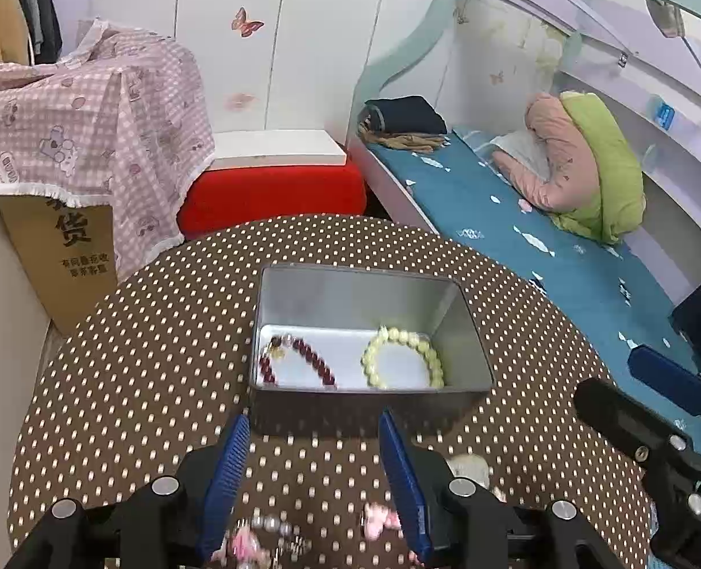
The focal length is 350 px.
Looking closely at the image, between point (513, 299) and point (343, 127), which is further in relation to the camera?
point (343, 127)

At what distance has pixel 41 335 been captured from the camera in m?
0.831

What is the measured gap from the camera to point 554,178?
124.8 centimetres

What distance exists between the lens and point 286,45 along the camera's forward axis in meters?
1.232

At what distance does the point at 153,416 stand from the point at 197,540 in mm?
189

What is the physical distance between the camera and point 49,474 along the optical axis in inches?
5.92

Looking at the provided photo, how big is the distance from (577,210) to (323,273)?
4.624ft

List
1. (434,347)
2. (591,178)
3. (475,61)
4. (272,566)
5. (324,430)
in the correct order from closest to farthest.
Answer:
(272,566)
(324,430)
(434,347)
(591,178)
(475,61)

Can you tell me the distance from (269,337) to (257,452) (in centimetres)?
9.2

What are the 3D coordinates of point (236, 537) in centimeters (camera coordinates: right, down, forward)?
(-6.4, 14.6, 16.0)

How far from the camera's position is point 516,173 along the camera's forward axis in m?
1.404

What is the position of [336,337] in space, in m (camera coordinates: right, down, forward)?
(-0.011, 0.043, 0.287)

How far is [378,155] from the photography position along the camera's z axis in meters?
1.379

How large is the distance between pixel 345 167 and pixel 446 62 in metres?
0.800

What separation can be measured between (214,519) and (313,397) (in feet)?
0.378

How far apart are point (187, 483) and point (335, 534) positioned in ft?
0.497

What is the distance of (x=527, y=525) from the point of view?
6.1 centimetres

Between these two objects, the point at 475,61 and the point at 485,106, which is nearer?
the point at 475,61

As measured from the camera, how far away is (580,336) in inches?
14.18

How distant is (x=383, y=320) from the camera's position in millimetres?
288

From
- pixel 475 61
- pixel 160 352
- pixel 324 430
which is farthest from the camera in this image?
pixel 475 61

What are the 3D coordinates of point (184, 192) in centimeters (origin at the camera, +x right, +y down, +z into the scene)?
(-53.5, -31.7, 105.3)
